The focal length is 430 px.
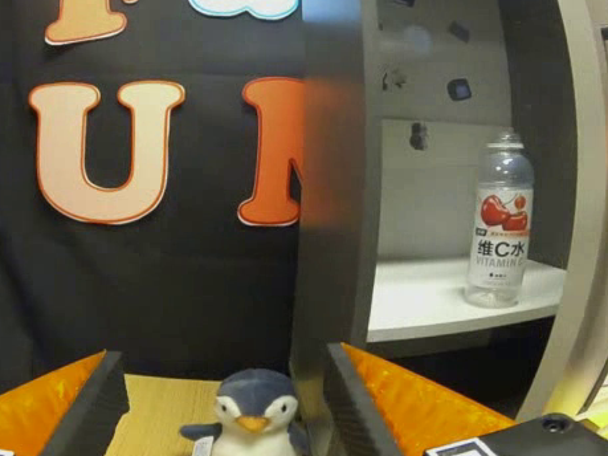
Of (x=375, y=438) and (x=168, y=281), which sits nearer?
(x=375, y=438)

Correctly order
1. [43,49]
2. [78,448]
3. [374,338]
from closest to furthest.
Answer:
[78,448] < [374,338] < [43,49]

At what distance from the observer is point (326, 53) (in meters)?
0.468

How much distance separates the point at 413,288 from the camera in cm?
49.9

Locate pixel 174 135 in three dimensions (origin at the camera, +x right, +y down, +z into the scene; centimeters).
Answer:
(-23.7, -19.1, 73.4)

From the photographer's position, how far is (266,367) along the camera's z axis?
0.849 m

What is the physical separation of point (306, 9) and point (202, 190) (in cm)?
40.6

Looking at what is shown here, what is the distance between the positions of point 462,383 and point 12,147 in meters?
0.983

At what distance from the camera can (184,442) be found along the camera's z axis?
603mm

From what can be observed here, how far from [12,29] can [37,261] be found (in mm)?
580

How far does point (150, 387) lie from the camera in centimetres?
76.1

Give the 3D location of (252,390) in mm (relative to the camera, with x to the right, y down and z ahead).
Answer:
(-50, 214, 456)

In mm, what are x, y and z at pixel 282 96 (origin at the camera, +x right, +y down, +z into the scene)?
(-34, -270, 734)

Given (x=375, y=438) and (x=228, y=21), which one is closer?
(x=375, y=438)

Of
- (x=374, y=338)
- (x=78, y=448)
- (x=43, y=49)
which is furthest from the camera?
(x=43, y=49)

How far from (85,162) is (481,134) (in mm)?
719

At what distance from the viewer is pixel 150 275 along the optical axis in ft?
2.525

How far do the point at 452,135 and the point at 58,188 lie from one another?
72.3 cm

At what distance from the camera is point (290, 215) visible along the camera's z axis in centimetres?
77.4

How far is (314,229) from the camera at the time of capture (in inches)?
22.32

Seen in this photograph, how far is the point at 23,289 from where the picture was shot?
76.3 centimetres

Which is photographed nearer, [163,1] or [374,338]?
[374,338]

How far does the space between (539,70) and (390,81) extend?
254 mm
